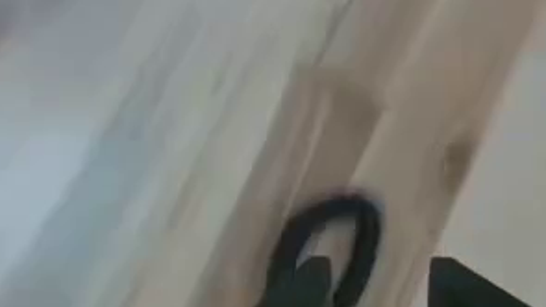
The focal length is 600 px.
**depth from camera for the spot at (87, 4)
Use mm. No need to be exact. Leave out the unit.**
235

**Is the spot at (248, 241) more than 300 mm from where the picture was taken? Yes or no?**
no

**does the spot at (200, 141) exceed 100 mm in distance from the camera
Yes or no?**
yes

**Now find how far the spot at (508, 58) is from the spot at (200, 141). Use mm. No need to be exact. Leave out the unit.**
143

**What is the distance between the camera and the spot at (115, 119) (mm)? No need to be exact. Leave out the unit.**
229

